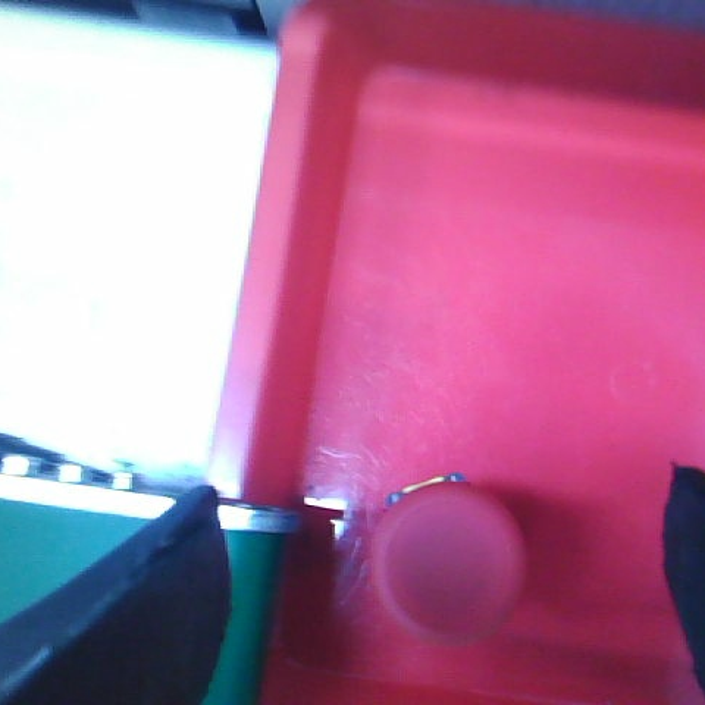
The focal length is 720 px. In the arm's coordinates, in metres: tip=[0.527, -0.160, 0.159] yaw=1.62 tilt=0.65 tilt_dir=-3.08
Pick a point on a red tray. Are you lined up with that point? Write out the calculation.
Red tray: at (591, 293)
Spot straight below the gripper: (454, 540)
Offset right in the image ≈ 0.052 m
Offset up in the image ≈ 0.088 m
Image right, in the arm's axes = (cos(yaw), sin(yaw)) = (cos(1.62), sin(1.62)) = (-0.049, 0.999)
Image up, in the arm's axes = (-sin(yaw), cos(yaw)) = (-0.999, -0.049)
Move = offset right × image right + offset up × image up = 0.052 × (-0.049, 0.999) + 0.088 × (-0.999, -0.049) = (-0.090, 0.048) m
New position = tip + move = (0.527, -0.160) + (-0.090, 0.048) = (0.437, -0.112) m
Length of the move = √((-0.090)² + 0.048²) = 0.102 m
Lined up (within 0.02 m)? 0.102 ≥ 0.02, so no
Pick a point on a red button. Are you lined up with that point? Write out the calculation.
Red button: at (450, 564)
Spot straight below the gripper: (454, 540)
Offset right in the image ≈ -0.001 m
Offset up in the image ≈ -0.006 m
Image right, in the arm's axes = (cos(yaw), sin(yaw)) = (cos(1.62), sin(1.62)) = (-0.049, 0.999)
Image up, in the arm's axes = (-sin(yaw), cos(yaw)) = (-0.999, -0.049)
Move = offset right × image right + offset up × image up = -0.001 × (-0.049, 0.999) + (-0.006) × (-0.999, -0.049) = (0.006, -0.001) m
New position = tip + move = (0.527, -0.160) + (0.006, -0.001) = (0.533, -0.161) m
Length of the move = √(0.006² + (-0.001)²) = 0.006 m
Lined up (within 0.02 m)? 0.006 < 0.02, so yes
